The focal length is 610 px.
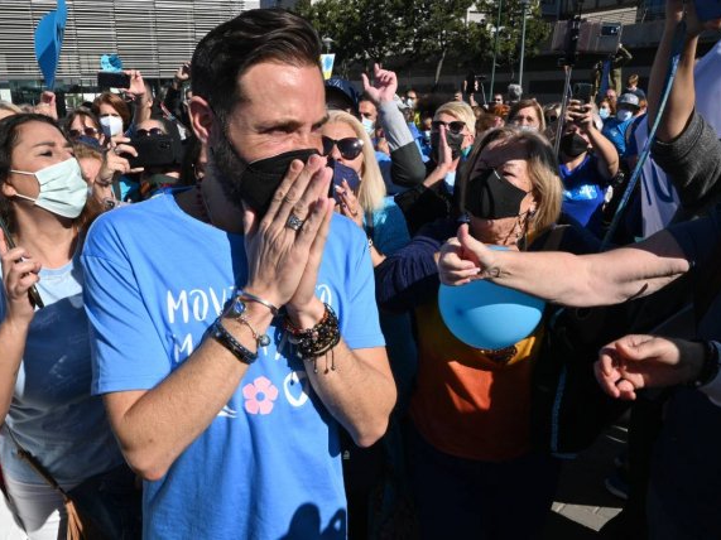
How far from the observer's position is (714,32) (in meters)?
1.86

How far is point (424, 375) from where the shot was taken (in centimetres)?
220

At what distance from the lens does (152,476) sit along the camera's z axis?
1.25 meters

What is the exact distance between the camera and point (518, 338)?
1894mm

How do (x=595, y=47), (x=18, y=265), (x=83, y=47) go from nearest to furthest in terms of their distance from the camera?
(x=18, y=265) → (x=595, y=47) → (x=83, y=47)

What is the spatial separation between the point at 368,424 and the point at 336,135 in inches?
67.6

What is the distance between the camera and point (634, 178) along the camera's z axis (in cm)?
178

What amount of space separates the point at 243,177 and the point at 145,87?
5046mm

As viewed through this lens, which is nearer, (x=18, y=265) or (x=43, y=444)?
(x=18, y=265)

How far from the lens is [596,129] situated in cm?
409

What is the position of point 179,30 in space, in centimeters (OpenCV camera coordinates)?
(-674, -893, 2271)

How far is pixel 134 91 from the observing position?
5461 millimetres

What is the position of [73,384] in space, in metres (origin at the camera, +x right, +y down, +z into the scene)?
(-0.86, 0.34, 1.82)

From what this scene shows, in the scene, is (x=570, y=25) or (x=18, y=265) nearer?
(x=18, y=265)

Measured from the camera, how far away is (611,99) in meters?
10.9

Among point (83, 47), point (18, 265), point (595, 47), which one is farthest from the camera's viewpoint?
point (83, 47)

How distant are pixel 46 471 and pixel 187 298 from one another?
1.03 m

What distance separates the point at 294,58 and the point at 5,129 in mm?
1279

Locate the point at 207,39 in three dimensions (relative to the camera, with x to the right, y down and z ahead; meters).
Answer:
(-0.34, -0.51, 1.35)

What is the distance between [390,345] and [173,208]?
45.7 inches

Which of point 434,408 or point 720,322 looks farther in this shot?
point 434,408

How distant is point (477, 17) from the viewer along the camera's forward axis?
44.0 metres

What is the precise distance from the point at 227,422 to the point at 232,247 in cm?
38
